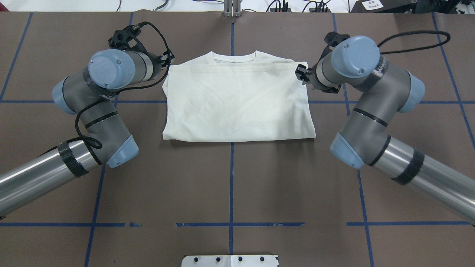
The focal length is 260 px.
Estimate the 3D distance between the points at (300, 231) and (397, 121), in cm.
50.5
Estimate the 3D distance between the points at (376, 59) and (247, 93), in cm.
47.3
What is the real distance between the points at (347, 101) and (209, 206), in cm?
58.5
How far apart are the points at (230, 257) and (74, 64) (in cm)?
85.5
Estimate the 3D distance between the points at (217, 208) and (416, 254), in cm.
58.2
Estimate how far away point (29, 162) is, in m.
0.516
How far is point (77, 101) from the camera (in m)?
0.544
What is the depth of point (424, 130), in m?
0.868
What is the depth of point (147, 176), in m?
0.806
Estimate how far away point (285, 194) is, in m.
0.791
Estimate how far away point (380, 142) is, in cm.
51.8
